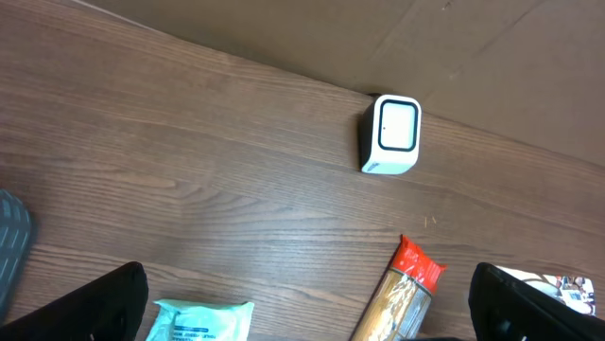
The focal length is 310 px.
How far am I from the snack packet at pixel (190,321), measured at the fingertips, in m?
Around 0.382 metres to the snack packet at pixel (190,321).

